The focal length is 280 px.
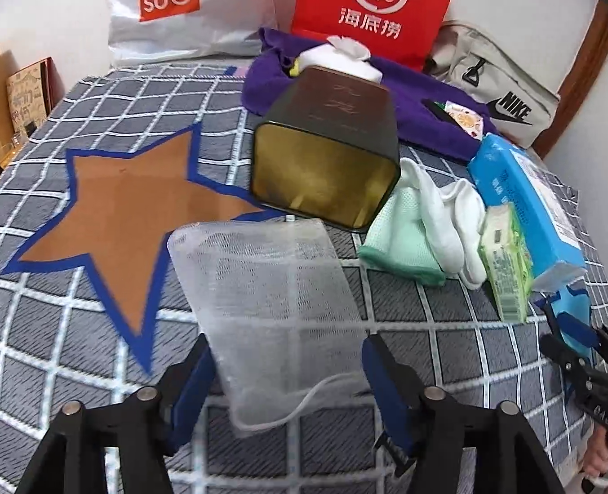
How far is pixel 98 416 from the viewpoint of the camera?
55 millimetres

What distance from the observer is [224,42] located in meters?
0.285

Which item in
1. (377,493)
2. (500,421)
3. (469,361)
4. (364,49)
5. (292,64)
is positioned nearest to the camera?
(500,421)

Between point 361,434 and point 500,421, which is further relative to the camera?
point 361,434

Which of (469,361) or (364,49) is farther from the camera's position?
(364,49)

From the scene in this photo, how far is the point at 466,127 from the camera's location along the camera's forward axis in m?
0.314

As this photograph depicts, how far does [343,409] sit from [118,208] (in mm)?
178

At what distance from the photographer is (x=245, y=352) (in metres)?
0.121

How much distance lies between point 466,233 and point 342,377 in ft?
0.394

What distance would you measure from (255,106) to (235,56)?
19.0cm

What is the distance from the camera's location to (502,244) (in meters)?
0.140

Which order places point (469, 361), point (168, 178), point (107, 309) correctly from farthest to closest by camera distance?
point (168, 178)
point (469, 361)
point (107, 309)

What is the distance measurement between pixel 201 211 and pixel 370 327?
0.120m

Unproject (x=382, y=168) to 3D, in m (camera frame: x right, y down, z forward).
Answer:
(0.041, -0.041, 0.135)

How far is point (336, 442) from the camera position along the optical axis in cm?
10.5

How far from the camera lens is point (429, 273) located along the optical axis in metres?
0.163

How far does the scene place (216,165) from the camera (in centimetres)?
18.7

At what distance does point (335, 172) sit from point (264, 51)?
0.301m

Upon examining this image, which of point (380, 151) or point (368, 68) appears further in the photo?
point (368, 68)

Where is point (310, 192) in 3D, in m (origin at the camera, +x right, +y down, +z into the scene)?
(0.004, -0.032, 0.161)

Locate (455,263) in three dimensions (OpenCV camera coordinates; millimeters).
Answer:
(97, 9, 158)

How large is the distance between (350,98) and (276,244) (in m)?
0.107

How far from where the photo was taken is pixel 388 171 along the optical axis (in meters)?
0.136
